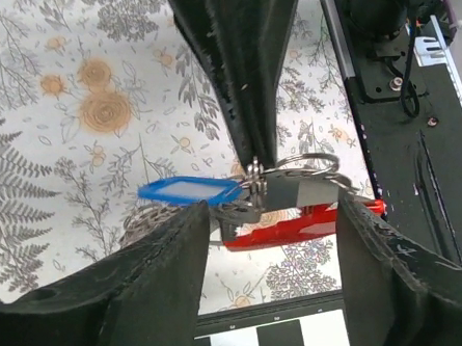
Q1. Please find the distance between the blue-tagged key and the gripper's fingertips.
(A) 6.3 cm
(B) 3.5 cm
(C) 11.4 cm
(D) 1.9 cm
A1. B

